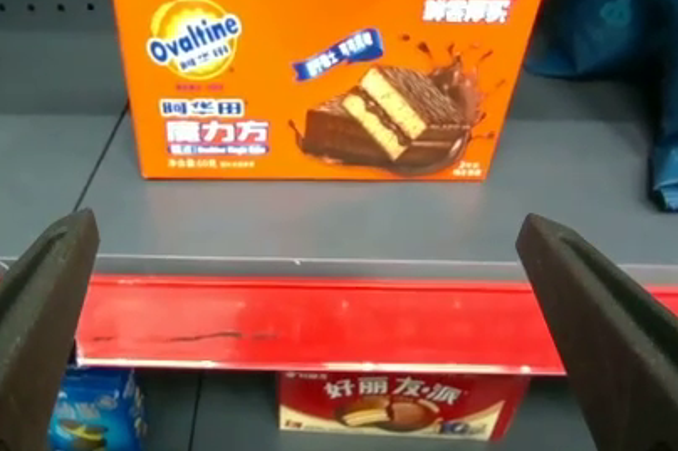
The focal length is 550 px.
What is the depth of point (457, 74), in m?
0.26
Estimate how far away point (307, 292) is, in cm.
23.5
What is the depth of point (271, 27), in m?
0.25
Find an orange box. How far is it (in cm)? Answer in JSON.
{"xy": [321, 56], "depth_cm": 25.3}
